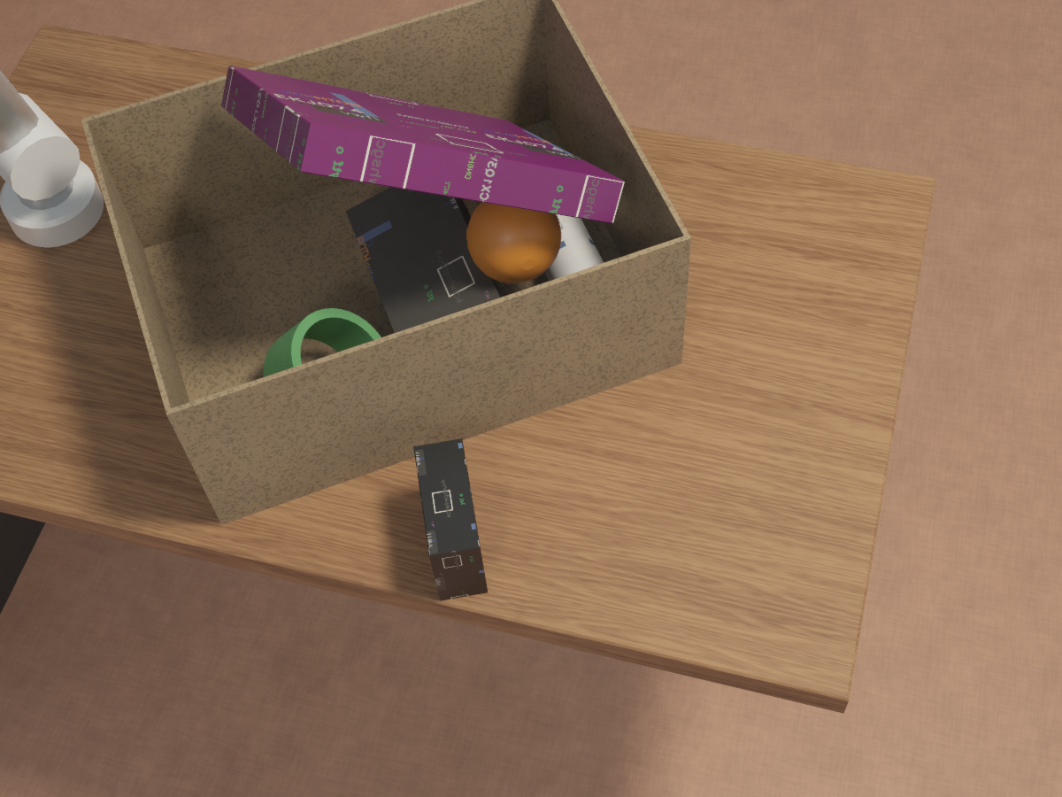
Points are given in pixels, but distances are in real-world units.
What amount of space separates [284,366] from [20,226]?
1.085ft

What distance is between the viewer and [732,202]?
1.312 m

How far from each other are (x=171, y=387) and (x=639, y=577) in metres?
0.383

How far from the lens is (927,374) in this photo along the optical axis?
2.076 metres

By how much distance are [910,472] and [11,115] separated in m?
1.279

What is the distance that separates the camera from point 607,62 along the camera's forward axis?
2.425 meters

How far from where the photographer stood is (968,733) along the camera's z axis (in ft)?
5.906

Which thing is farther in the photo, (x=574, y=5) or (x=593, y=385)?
(x=574, y=5)

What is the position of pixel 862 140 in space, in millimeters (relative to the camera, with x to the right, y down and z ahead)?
(525, -409, 2310)

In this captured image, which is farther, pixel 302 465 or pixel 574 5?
pixel 574 5

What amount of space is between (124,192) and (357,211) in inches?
7.93

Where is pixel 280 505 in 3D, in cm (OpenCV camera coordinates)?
(-20.1, 8.6, 117.1)

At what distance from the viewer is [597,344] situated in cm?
115.2

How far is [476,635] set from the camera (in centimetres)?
189.9

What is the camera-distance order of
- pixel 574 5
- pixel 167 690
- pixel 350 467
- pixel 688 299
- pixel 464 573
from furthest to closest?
pixel 574 5
pixel 167 690
pixel 688 299
pixel 350 467
pixel 464 573

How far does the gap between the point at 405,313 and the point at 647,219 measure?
209mm

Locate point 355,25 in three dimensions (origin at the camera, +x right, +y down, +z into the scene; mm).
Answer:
(-301, -639, 2498)

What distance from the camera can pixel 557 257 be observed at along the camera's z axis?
4.035 ft

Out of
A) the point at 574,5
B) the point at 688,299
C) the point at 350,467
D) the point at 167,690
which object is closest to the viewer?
the point at 350,467

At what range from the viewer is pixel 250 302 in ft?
4.182

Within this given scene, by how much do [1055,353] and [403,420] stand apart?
1.275m

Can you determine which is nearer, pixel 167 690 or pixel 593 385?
pixel 593 385

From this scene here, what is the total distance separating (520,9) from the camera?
1244 mm
